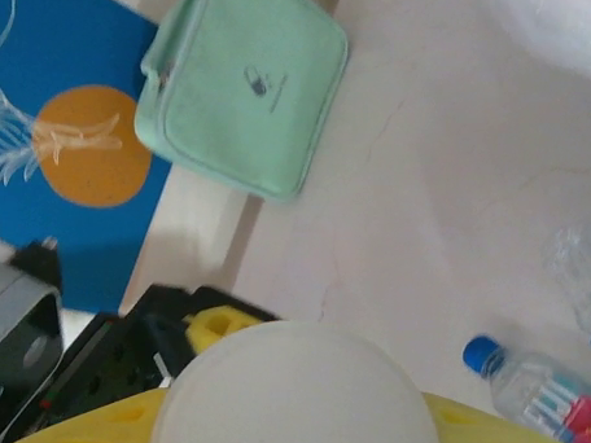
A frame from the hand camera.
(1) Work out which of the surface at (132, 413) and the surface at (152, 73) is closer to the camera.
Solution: The surface at (132, 413).
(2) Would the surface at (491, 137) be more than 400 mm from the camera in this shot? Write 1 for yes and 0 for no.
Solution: 1
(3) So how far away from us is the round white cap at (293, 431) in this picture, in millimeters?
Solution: 71 mm.
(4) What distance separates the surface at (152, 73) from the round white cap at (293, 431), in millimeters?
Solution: 578 mm.
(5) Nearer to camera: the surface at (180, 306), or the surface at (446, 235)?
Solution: The surface at (180, 306).
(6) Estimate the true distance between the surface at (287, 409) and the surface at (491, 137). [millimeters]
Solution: 489 mm.
